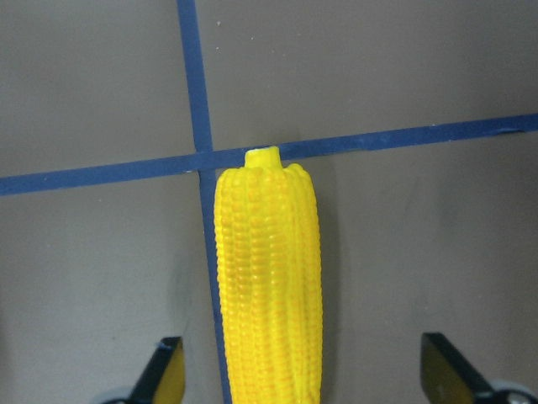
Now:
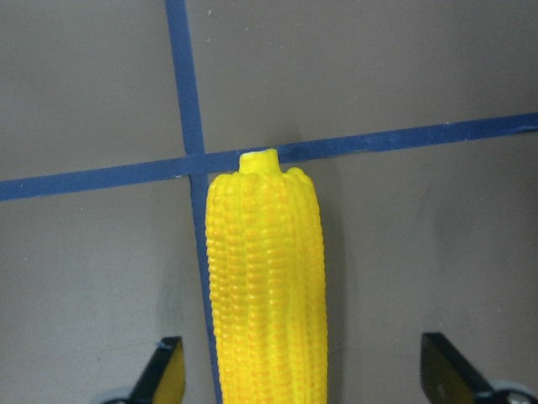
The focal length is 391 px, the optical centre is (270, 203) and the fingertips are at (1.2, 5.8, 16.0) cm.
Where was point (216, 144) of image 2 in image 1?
[223, 142]
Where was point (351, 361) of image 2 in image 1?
[344, 342]
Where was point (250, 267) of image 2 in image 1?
[254, 250]
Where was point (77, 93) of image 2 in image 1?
[98, 94]
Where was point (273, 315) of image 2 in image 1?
[274, 294]
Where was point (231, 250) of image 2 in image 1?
[237, 235]
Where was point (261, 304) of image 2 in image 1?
[264, 284]
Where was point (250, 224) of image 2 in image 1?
[254, 212]
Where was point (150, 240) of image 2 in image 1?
[162, 229]
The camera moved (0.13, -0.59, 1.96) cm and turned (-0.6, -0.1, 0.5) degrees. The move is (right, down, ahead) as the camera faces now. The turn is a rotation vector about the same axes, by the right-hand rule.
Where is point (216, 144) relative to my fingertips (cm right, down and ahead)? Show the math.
Same point in image 1: (223, 142)
Lens distortion: small
Without the rotation = (223, 142) rotated by (0.6, 0.1, -0.5) degrees = (223, 138)
Disparity in x = 223 - 216 = 7 px, too small to triangulate
Depth ≈ 19.8 cm
Right of the camera = (x - centre x) · depth / focal length = (216 - 270) · 19.8 / 391 = -2.7 cm
Down from the camera = (y - centre y) · depth / focal length = (144 - 203) · 19.8 / 391 = -3.0 cm
Offset = (right, down, depth) - fingertips = (-2.7, -3.0, 19.8) - (1.2, 5.8, 16.0) = (-3.9, -8.8, 3.8) cm
Is that point where the fingertips would close? no
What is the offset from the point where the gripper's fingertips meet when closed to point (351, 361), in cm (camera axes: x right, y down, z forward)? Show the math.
Same point in image 1: (344, 342)
Lens distortion: small
Without the rotation = (344, 342) rotated by (0.6, 0.1, -0.5) degrees = (346, 337)
Disparity in y = 337 - 361 = -24 px
Pixels from centre = 337 - 203 = 134 px
Depth = (focal length · move down - pixels from centre · move ahead) / disparity = (391 · (-0.59) - 134 · 1.96) / (-24) = (-230.69 - 262.64) / (-24) = -493.33 / (-24) = 20.6 cm
Right of the camera = (x - centre x) · depth / focal length = (351 - 270) · 20.6 / 391 = 4.3 cm
Down from the camera = (y - centre y) · depth / focal length = (361 - 203) · 20.6 / 391 = 8.3 cm
Offset = (right, down, depth) - fingertips = (4.3, 8.3, 20.6) - (1.2, 5.8, 16.0) = (3.1, 2.5, 4.6) cm
Is that point where the fingertips would close? no
